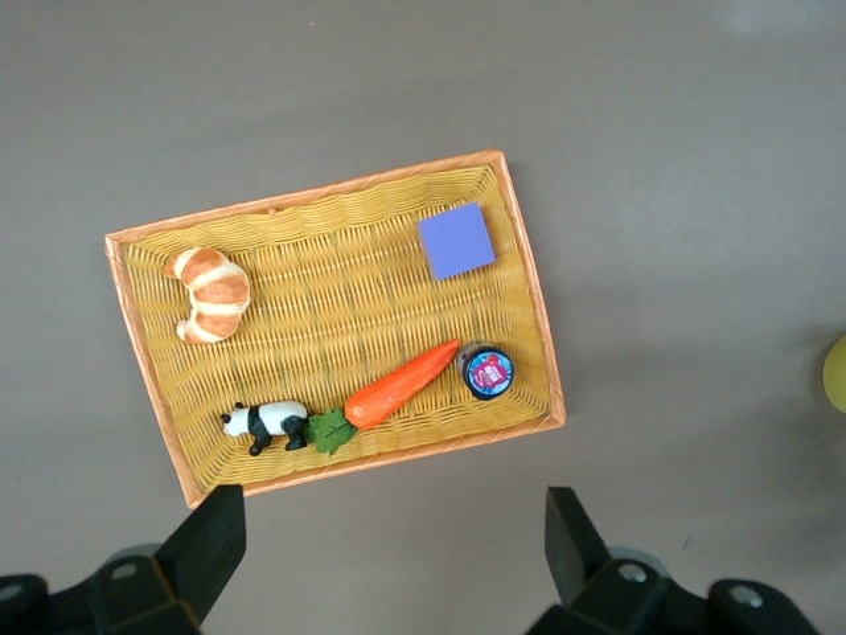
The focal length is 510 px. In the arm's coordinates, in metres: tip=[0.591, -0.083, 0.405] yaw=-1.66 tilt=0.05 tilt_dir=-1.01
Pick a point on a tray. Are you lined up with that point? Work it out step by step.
Tray: pixel (139, 347)
Where the gripper would land: (404, 358)
Gap right in the image ≈ -0.256 m
Gap up in the image ≈ 0.025 m
Image right, in the arm's axes = (cos(yaw), sin(yaw)) = (cos(-1.66), sin(-1.66)) = (-0.089, -0.996)
Image up, in the arm's axes = (-sin(yaw), cos(yaw)) = (0.996, -0.089)
Move = gap right × image right + gap up × image up = -0.256 × (-0.089, -0.996) + 0.025 × (0.996, -0.089) = (0.048, 0.253) m
Target = tip + move = (0.591, -0.083) + (0.048, 0.253) = (0.639, 0.170) m
Length of the move = √(0.048² + 0.253²) = 0.258 m
Lined up (within 0.02 m)? 0.258 ≥ 0.02, so no
